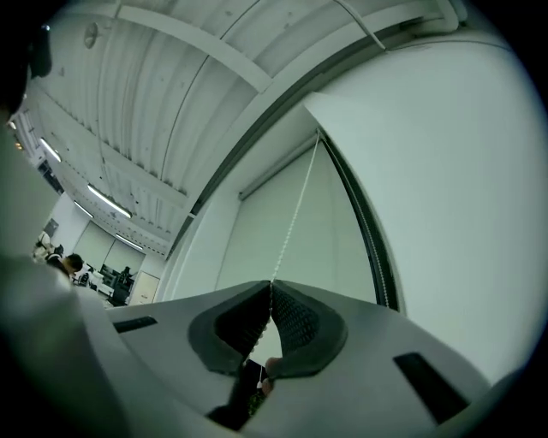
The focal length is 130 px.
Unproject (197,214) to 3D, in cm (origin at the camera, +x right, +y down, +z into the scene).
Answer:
(-106.2, -5.1, 165.9)

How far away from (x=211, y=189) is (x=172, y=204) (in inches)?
24.31

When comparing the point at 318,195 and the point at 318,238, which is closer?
the point at 318,238

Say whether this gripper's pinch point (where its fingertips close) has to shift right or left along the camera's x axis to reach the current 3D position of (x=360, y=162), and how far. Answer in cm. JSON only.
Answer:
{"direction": "right", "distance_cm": 10.7}

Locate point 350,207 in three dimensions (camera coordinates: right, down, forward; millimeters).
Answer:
(220, -30, 338)

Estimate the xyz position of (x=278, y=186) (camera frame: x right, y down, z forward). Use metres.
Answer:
(0.030, -0.181, 0.721)

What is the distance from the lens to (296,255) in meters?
0.39

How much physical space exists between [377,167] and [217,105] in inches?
46.09

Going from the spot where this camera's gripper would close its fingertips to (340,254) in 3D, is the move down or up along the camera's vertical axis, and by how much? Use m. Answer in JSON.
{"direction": "down", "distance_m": 0.039}

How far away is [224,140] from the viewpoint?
0.82 meters

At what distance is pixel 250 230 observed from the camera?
696 millimetres

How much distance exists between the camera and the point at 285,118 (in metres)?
0.60

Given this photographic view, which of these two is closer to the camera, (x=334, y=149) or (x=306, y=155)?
(x=334, y=149)

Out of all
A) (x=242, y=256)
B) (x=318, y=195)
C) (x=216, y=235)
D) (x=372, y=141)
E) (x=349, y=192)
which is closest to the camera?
(x=372, y=141)

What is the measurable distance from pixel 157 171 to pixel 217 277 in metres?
1.62

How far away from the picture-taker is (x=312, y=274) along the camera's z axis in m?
0.32

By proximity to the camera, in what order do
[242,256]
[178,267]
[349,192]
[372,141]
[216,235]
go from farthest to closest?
1. [178,267]
2. [216,235]
3. [242,256]
4. [349,192]
5. [372,141]

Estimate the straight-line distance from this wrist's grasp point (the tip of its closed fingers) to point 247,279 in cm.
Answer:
44.9

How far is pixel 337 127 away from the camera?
7.67 inches

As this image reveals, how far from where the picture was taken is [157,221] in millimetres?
2386

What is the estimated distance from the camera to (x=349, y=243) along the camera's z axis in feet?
0.96

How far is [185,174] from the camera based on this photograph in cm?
132.7

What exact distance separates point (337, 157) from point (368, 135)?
38.9cm

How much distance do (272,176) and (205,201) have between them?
119.0cm

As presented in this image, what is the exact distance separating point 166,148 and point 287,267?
161.1cm

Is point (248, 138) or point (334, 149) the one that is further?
point (248, 138)

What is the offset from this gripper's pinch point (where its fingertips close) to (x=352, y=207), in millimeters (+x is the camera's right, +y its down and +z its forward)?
(230, -83, 226)
